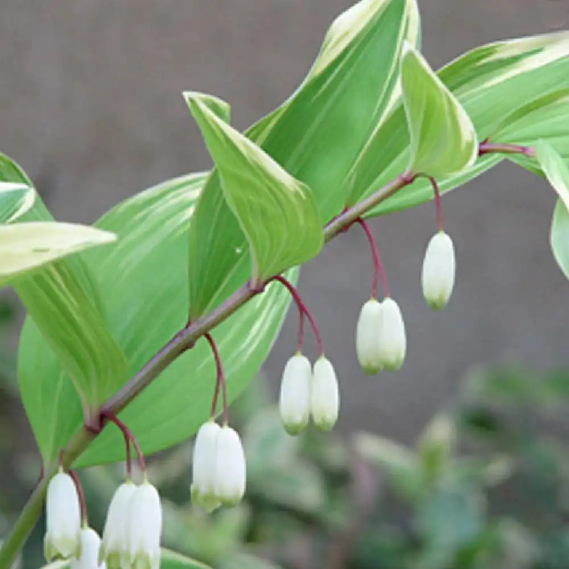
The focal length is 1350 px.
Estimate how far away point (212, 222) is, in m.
0.351
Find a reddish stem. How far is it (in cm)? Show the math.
Location: (218, 381)
Edges: (208, 332), (224, 423)
Apparent size = √((224 - 208)² + (423 - 332)²) = 92 px
Physical size ≈ 2.3 cm
Distance = focal length × physical size / apparent size = 1350 × 2.3 / 92 = 33.7 cm
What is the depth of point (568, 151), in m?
0.345
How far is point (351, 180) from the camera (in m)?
0.348
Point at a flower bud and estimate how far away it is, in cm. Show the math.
Location: (205, 466)
Edges: (203, 507), (208, 421)
Apparent size = √((208 - 203)² + (507 - 421)²) = 86 px
Physical size ≈ 2.2 cm
Distance = focal length × physical size / apparent size = 1350 × 2.2 / 86 = 34.5 cm
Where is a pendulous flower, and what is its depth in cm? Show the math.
Location: (62, 518)
Edges: (61, 557), (62, 470)
Apparent size = √((62 - 61)² + (557 - 470)²) = 87 px
Physical size ≈ 2.2 cm
Distance = focal length × physical size / apparent size = 1350 × 2.2 / 87 = 34.1 cm
